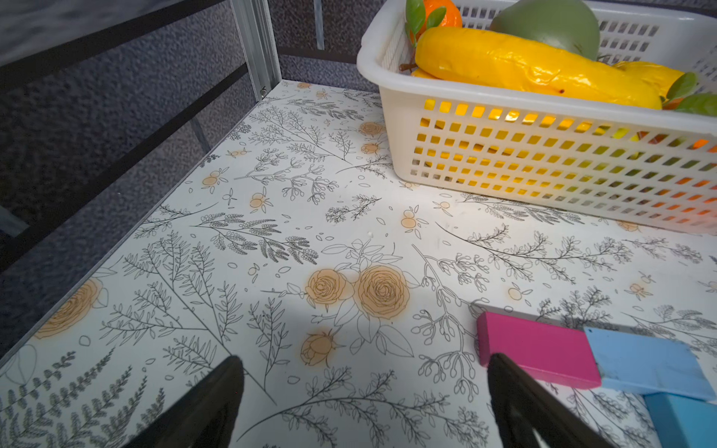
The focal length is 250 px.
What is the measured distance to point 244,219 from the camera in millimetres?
219

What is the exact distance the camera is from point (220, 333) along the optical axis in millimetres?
161

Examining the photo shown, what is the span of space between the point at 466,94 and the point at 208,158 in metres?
0.254

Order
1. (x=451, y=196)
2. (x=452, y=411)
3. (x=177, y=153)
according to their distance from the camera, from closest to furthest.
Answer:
1. (x=452, y=411)
2. (x=451, y=196)
3. (x=177, y=153)

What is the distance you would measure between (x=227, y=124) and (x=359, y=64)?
0.298 meters

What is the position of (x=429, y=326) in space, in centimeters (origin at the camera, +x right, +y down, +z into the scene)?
(4.5, 6.5, 16.7)

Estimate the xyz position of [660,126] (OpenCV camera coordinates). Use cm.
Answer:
(15.5, -4.7, 13.0)

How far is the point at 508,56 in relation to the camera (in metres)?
0.168

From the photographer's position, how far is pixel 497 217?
0.227 meters

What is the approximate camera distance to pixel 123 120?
23.9 centimetres

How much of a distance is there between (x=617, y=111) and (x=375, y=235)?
0.524ft

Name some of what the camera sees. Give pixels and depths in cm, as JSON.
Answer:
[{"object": "magenta block", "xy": [539, 357], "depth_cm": 14.6}]

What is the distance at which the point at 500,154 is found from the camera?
0.186 meters

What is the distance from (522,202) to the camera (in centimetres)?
24.0

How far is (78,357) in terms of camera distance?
5.94 inches

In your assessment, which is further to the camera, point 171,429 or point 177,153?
point 177,153

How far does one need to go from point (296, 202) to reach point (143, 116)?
18.5 centimetres

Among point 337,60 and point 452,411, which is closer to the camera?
point 452,411
